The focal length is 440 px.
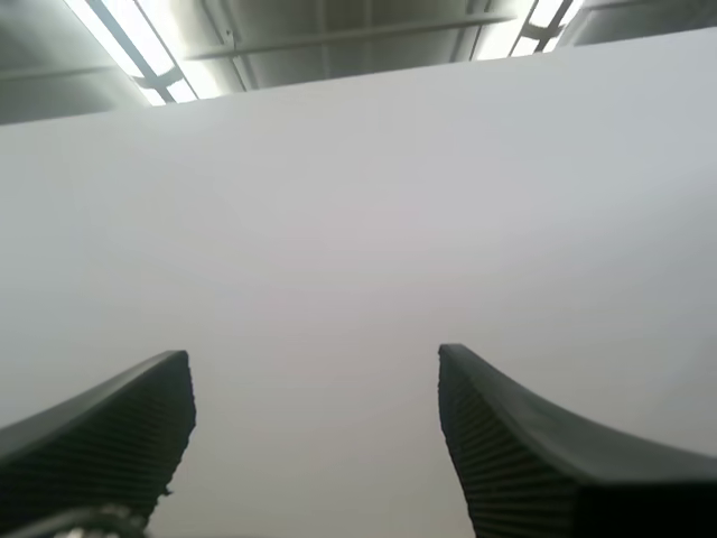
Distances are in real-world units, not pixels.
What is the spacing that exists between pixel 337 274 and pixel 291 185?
140mm

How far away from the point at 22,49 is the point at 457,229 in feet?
8.296

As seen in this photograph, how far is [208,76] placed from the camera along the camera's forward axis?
7.070ft

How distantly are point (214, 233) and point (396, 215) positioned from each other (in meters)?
0.237

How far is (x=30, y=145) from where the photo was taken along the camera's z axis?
2.093 feet

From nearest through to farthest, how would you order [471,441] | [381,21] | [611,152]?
[471,441]
[611,152]
[381,21]

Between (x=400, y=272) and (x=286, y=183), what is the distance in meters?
0.197

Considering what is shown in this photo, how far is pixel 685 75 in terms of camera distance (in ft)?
1.873

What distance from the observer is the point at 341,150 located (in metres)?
0.586

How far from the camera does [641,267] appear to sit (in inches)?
19.90

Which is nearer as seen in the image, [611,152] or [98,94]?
[611,152]

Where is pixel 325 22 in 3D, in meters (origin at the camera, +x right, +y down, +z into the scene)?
(-0.191, -1.137, 2.008)

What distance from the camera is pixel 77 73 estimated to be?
2.177 meters

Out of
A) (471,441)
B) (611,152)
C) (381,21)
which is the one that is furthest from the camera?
(381,21)

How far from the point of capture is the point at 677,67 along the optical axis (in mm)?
576

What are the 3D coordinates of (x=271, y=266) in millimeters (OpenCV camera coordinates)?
(-119, -2, 547)

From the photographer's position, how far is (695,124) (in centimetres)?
54.7

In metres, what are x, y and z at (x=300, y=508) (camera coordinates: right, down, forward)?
(-0.072, 0.262, 0.470)

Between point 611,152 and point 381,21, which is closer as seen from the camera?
point 611,152

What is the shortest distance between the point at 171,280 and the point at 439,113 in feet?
1.366

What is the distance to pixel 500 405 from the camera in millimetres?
79

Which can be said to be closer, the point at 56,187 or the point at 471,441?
the point at 471,441

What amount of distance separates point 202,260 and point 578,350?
46.8cm
